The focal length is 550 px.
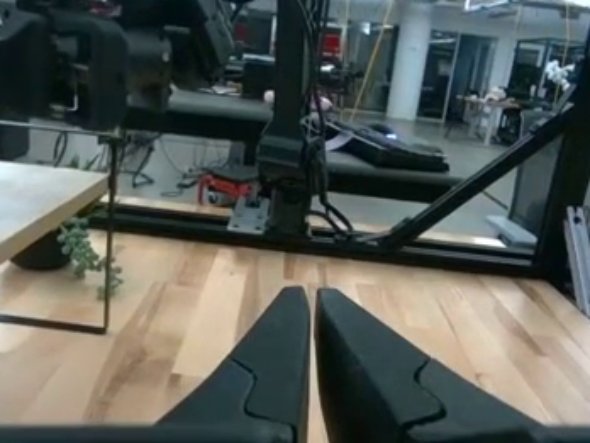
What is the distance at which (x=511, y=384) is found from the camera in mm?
487

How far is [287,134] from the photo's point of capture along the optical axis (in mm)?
671

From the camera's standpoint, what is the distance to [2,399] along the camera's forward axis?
0.350m

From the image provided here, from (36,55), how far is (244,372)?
267mm

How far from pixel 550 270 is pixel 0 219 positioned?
0.682m

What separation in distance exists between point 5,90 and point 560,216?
0.706 metres

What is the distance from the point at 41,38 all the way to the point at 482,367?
17.47 inches

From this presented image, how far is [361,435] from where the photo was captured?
2.91 inches

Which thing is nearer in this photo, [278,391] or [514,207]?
[278,391]

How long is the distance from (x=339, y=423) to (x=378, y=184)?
3.051 feet

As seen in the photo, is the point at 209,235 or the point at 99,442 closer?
the point at 99,442

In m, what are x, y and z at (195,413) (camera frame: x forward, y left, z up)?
(0.060, 0.011, -0.021)

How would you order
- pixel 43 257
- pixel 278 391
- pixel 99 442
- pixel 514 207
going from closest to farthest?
pixel 99 442 < pixel 278 391 < pixel 43 257 < pixel 514 207

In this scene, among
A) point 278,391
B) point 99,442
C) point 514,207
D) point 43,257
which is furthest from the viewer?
point 514,207

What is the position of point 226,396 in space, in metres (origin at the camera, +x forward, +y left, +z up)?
(0.064, 0.008, -0.020)

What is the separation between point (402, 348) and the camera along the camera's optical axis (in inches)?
3.10

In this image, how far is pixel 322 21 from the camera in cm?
62.5

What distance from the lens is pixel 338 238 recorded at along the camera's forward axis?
2.421 ft

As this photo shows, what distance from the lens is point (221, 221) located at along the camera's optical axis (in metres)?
0.754

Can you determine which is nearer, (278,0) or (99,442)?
(99,442)

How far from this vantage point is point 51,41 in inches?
11.21

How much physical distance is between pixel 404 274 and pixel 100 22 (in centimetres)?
50.6

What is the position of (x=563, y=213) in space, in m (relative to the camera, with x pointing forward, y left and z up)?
(0.761, -0.361, 0.012)
